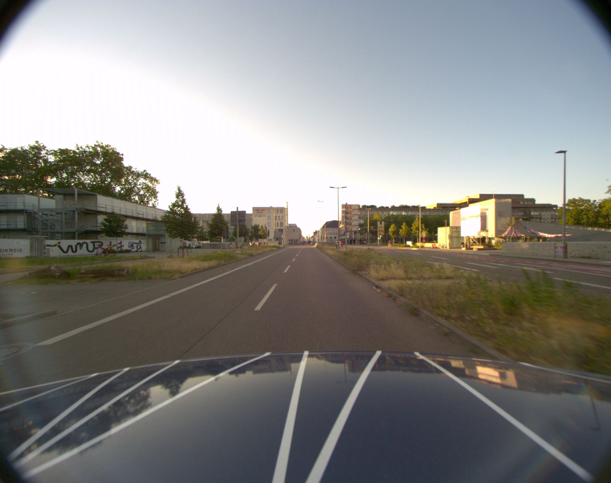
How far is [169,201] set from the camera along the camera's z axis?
1847 centimetres

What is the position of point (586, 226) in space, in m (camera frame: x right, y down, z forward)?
(78.88, -4.87, 60.57)

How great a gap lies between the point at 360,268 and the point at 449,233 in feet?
128

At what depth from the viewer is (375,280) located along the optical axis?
7.63 metres

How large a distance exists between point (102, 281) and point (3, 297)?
252 cm

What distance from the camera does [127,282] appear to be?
368 inches

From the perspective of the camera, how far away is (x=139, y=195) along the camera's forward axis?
171 ft

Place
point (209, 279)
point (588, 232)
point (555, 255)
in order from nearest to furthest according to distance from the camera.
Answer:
1. point (209, 279)
2. point (555, 255)
3. point (588, 232)

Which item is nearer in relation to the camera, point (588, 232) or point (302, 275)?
point (302, 275)

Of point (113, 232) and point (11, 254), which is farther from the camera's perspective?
point (113, 232)

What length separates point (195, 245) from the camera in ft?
184

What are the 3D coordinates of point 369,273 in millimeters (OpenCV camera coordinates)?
(2537, 1174, 8633)

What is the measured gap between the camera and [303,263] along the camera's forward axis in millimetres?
15907

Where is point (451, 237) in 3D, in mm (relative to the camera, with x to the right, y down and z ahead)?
(26790, -1117, 39714)

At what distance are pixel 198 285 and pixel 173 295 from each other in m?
1.58

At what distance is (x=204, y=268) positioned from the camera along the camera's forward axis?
13.1 m

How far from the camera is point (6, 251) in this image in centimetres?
2172

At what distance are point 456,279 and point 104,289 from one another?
43.7ft

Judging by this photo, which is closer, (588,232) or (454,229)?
(454,229)

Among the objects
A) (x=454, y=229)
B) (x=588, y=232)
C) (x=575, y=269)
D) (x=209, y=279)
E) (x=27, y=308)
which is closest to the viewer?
(x=27, y=308)

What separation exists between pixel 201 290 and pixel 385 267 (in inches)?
290

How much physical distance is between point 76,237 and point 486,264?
44726 millimetres

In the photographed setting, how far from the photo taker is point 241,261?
19.1 m
